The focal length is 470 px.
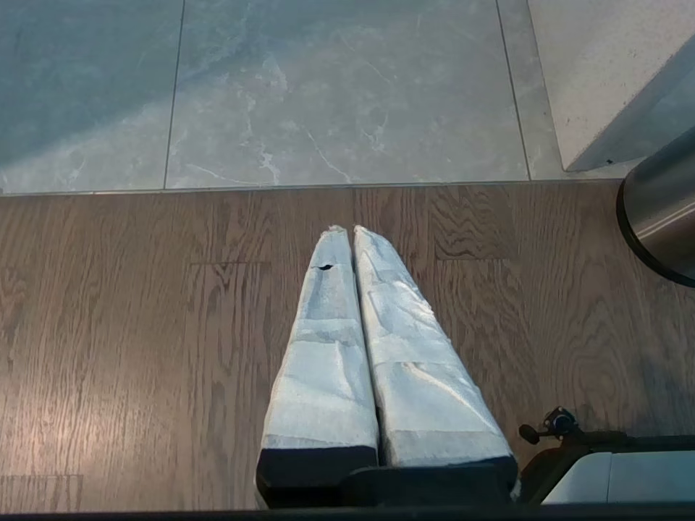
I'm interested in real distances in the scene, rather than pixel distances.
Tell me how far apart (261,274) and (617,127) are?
56.1 cm

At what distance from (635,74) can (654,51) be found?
3.9 cm

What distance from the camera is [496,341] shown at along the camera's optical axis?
2.369 feet

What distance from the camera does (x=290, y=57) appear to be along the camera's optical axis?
2.893 ft

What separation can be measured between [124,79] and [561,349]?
0.881 m

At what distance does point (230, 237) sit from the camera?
752 millimetres

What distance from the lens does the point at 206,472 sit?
636 mm

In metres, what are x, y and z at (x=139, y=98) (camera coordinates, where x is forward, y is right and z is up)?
(0.834, -0.384, 0.298)

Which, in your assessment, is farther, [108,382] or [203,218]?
[203,218]

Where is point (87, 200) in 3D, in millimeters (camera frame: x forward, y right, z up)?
(758, -440, 103)

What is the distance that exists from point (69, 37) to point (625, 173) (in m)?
1.051

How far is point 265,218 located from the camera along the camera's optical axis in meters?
0.766

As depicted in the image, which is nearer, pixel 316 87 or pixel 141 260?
pixel 141 260

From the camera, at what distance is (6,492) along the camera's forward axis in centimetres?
61.0

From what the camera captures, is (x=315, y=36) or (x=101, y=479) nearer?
(x=101, y=479)

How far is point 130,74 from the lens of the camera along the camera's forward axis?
852 millimetres

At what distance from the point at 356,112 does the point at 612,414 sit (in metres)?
0.623

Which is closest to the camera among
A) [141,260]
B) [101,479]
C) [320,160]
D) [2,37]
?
[101,479]

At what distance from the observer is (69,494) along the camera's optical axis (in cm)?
61.5

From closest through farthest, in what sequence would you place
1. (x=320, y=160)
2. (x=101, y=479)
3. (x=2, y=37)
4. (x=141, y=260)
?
(x=101, y=479), (x=141, y=260), (x=320, y=160), (x=2, y=37)

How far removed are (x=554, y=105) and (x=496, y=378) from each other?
485 millimetres

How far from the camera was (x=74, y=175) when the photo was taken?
0.773 m

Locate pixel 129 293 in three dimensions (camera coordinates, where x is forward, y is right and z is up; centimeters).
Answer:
(71.1, -34.5, -5.2)
